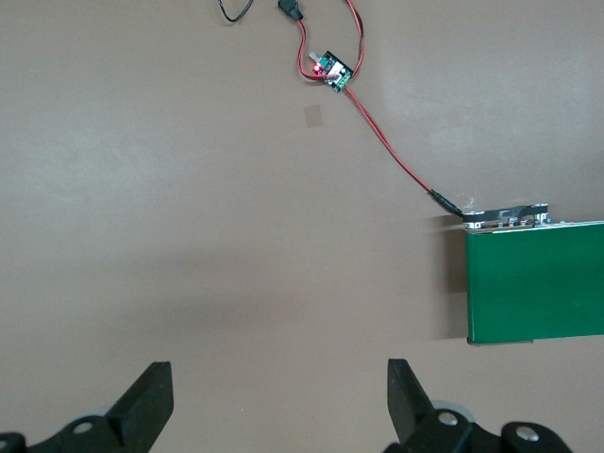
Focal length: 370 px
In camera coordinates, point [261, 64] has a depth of 51.7 cm.
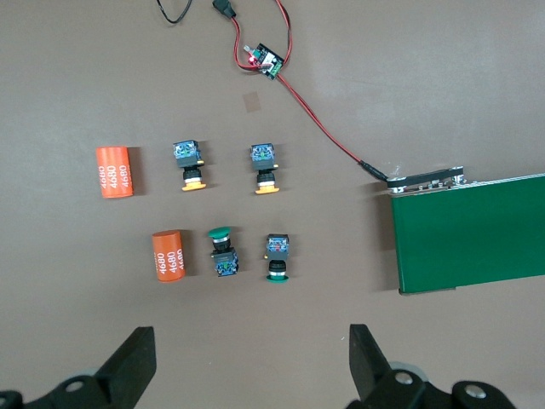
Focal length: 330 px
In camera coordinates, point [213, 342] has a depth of 59.9 cm.
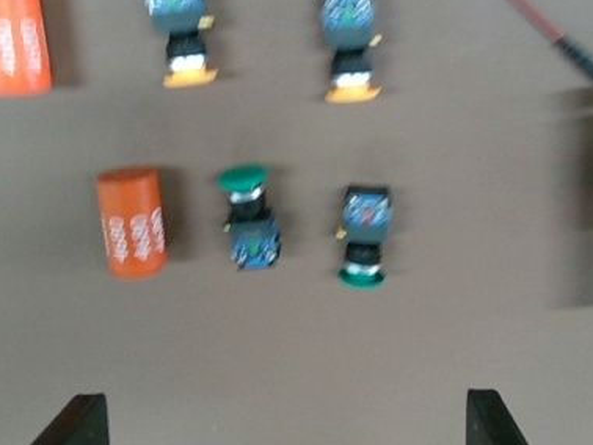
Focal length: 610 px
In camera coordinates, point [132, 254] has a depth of 47.6 cm.
